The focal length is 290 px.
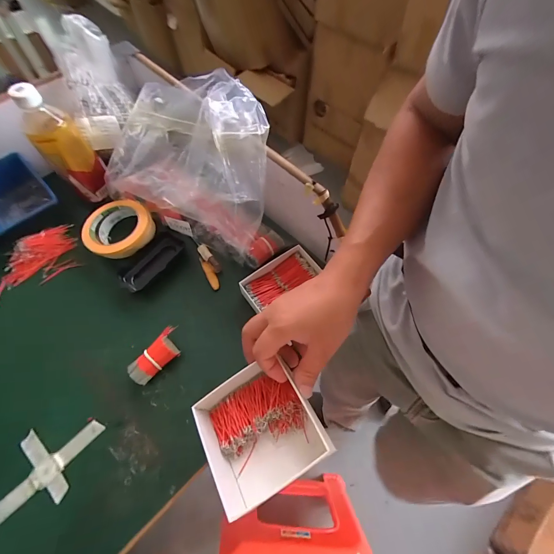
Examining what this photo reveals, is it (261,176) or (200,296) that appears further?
(200,296)

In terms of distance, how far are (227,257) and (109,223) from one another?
203 millimetres

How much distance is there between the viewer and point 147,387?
1.284 ft

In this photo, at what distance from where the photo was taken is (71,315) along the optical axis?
0.439 m

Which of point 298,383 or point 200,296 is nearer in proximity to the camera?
point 298,383

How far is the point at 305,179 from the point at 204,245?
194 millimetres

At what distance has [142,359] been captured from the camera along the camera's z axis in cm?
38.5

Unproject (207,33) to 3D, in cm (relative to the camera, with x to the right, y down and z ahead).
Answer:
(-32.9, -115.2, 137.6)

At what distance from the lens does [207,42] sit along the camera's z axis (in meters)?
1.440

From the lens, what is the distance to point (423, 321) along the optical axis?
322mm

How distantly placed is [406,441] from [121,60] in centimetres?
91.8

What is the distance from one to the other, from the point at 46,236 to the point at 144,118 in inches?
9.71

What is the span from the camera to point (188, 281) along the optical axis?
459 millimetres

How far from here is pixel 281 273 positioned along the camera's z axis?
1.483 feet

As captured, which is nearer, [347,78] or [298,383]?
[298,383]

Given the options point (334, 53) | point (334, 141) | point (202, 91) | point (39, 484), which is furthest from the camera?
point (334, 141)

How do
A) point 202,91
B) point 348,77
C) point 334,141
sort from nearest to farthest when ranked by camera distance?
point 202,91 < point 348,77 < point 334,141

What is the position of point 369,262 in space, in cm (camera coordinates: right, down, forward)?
(9.5, -1.5, 29.9)

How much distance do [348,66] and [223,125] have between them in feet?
3.439

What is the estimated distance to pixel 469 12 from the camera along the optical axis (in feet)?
0.675

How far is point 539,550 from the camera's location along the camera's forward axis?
804mm

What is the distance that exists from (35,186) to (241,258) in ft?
1.389

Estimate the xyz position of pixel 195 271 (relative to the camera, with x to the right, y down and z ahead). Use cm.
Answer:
(-13.1, -0.8, 46.8)
